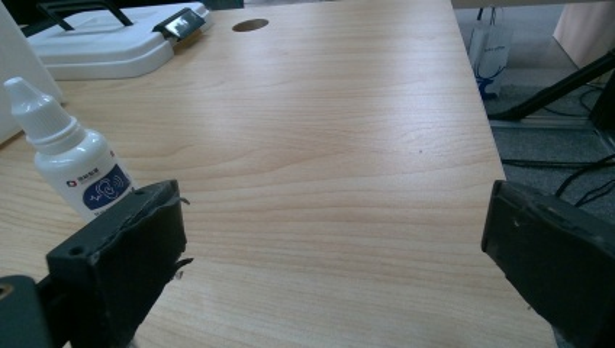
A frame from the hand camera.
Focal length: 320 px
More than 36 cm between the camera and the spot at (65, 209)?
No
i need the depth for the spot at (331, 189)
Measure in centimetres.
17.0 cm
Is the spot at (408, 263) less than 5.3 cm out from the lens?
No
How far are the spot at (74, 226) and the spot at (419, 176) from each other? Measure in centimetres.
19.4 cm
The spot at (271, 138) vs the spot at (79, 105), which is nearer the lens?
The spot at (271, 138)
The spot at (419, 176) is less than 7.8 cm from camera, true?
No
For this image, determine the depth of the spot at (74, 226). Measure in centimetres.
17.6 cm
